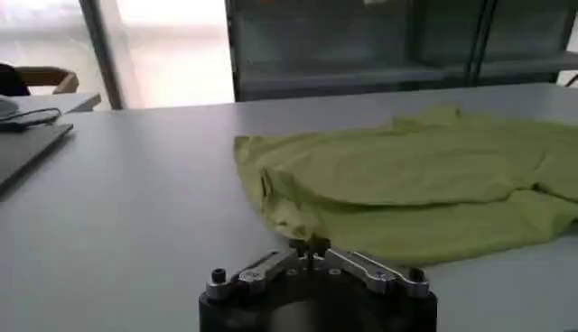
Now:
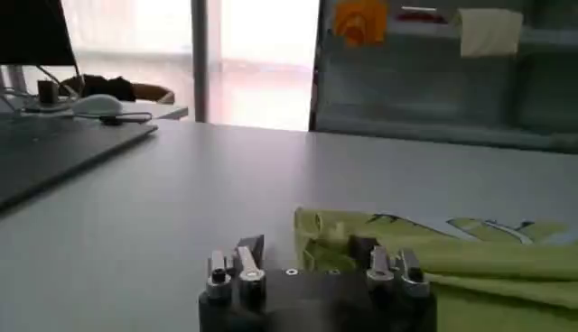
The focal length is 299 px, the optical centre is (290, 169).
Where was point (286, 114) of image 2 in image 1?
[209, 80]
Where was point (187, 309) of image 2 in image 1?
[156, 296]
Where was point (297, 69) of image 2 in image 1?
[209, 29]
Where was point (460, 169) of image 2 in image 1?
[369, 119]
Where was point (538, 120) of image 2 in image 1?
[436, 55]
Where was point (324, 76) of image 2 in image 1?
[240, 35]
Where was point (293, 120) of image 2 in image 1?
[216, 85]
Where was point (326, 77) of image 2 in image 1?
[242, 35]
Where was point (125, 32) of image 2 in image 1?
out of view
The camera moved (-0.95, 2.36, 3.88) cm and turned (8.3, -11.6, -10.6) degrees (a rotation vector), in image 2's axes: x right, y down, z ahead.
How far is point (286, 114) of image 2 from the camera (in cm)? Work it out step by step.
In image 1: (209, 80)
Lens distortion: small
Without the rotation = (209, 80) rotated by (-8.3, 11.6, 10.6) degrees = (285, 120)
Shift in y = 120 - 114 = 6 px, too small to triangulate
Depth by eye ~ 174.0 cm
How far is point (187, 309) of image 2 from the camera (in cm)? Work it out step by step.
In image 1: (156, 296)
Lens distortion: small
Without the rotation = (156, 296) rotated by (-8.3, 11.6, 10.6) degrees = (193, 317)
Shift in y = 317 - 309 = 8 px, too small to triangulate
Depth by eye ~ 17.4 cm
